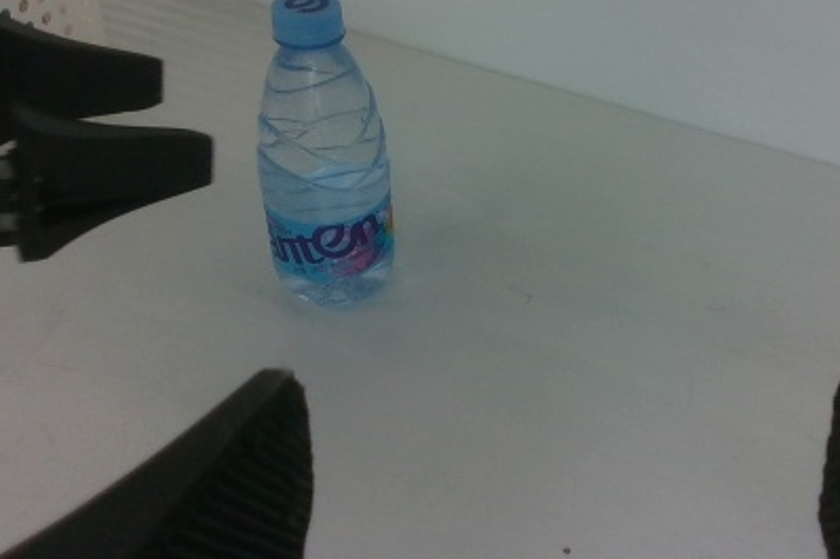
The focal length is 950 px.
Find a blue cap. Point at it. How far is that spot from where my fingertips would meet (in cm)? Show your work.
Where the fingertips would meet: at (576, 432), depth ≈ 11.9 cm
Blue cap: at (304, 20), depth ≈ 42.4 cm
Ahead = object depth − fingertip depth = 42.4 − 11.9 = 30.5 cm
Right of the fingertips ≈ -10.3 cm
Down from the fingertips ≈ -10.2 cm
Straight-line distance = √(ahead² + right² + down²) = √(30.5² + (-10.3)² + (-10.2)²) = 33.8 cm
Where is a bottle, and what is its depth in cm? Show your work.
Pixel: (323, 167)
Opposite edges: (259, 156), (384, 140)
Size in the image = √((384 − 259)² + (156 − 140)²) = 126 px
Actual size ≈ 6.0 cm
Depth = focal length × actual size / size in the image = 950 × 6.0 / 126 = 45.2 cm
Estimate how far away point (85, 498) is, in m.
0.41
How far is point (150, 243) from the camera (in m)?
0.55
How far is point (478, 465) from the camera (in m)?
0.43
